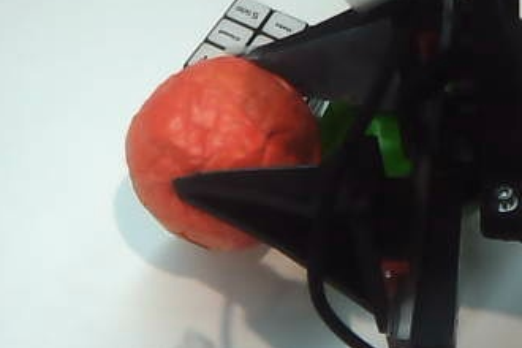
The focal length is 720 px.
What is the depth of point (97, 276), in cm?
31.2
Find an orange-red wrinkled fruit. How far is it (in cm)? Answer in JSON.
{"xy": [225, 113], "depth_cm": 24.9}
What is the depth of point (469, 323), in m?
0.319
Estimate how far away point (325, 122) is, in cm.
30.3
